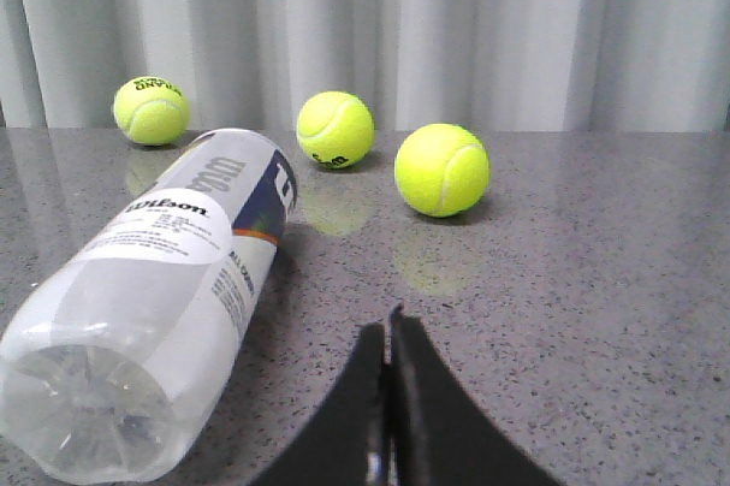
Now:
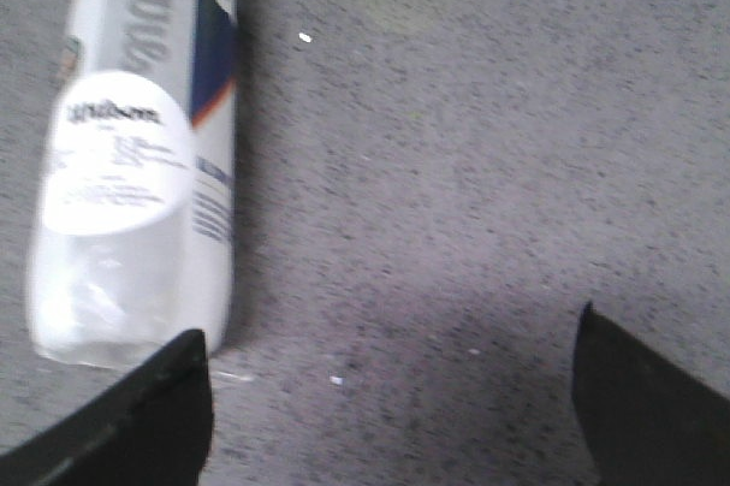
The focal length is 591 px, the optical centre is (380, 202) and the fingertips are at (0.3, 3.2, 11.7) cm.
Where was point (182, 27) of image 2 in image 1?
[244, 182]
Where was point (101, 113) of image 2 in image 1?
[158, 204]
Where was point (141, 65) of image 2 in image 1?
[203, 188]
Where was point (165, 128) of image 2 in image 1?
[210, 220]
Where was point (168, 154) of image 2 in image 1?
[206, 234]
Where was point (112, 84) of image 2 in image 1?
[175, 193]
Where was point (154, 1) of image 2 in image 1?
[228, 167]
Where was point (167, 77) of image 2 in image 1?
[222, 198]
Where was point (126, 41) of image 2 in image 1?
[197, 177]
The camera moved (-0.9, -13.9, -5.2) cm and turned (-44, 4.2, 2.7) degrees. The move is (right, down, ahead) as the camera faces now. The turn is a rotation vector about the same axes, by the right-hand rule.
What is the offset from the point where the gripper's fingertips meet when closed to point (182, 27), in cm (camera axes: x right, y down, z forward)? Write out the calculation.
Same point in image 1: (244, 182)
Lens distortion: small
Without the rotation = (244, 182) rotated by (44, -4.2, -2.7) degrees = (109, -405)
Disparity in y = -405 - 27 = -432 px
Pixels from centre = -405 - 202 = -607 px
Depth = (focal length * move down - pixels from centre * move ahead) / disparity = (591 * (-13.9) - (-607) * (-5.2)) / (-432) = (-8214.9 - 3156.4) / (-432) = -11371.3 / (-432) = 26.3 cm
Right of the camera = (x - centre x) * depth / focal length = (182 - 380) * 26.3 / 591 = -8.8 cm
Down from the camera = (y - centre y) * depth / focal length = (27 - 202) * 26.3 / 591 = -7.8 cm
From the fingertips = (right, down, depth) - fingertips = (-8.8, -7.8, 26.3) - (0.3, 3.2, 11.7) = (-9.1, -11.0, 14.6) cm
Between the fingers? no
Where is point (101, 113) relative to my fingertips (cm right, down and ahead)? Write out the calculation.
Same point in image 1: (158, 204)
Lens distortion: small
Without the rotation = (158, 204) rotated by (44, -4.2, -2.7) degrees = (-6, -358)
Disparity in y = -358 - 113 = -471 px
Pixels from centre = -358 - 202 = -560 px
Depth = (focal length * move down - pixels from centre * move ahead) / disparity = (591 * (-13.9) - (-560) * (-5.2)) / (-471) = (-8214.9 - 2912) / (-471) = -11126.9 / (-471) = 23.6 cm
Right of the camera: about -11.0 cm
Down from the camera: about -3.5 cm
From the fingertips = (right, down, depth) - fingertips = (-11.0, -3.5, 23.6) - (0.3, 3.2, 11.7) = (-11.3, -6.7, 11.9) cm
Between the fingers? no
